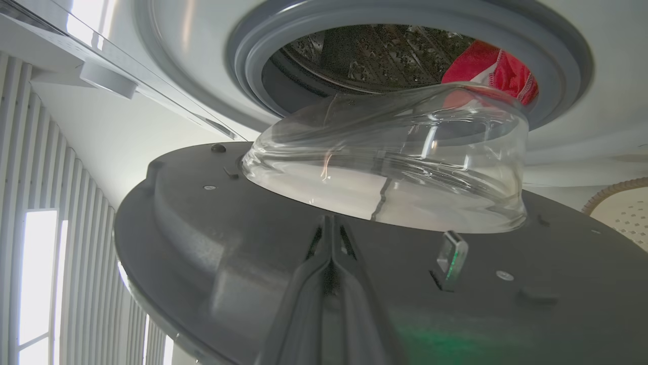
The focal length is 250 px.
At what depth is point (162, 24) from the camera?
0.505 feet

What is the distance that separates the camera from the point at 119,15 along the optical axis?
0.436 ft

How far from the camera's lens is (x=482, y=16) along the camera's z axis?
110mm

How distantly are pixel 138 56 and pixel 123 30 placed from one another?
40 mm

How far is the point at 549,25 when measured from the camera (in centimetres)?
10.7

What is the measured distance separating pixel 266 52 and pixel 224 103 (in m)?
0.15

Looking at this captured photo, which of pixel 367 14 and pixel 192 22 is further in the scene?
pixel 192 22

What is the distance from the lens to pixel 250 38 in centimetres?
16.8

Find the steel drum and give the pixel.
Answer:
[374, 56]

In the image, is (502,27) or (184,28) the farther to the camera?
(184,28)

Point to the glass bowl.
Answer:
[395, 162]

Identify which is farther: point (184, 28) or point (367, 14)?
point (184, 28)

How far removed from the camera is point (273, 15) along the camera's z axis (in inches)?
5.54

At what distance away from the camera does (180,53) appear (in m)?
0.19

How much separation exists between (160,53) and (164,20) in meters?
0.05

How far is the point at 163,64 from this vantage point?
20.1 cm

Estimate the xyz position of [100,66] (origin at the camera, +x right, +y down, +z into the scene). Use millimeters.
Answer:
(-229, -120, 246)

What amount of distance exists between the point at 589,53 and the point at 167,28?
24.6 cm

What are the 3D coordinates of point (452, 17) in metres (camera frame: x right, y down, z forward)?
(0.062, -0.077, 0.114)
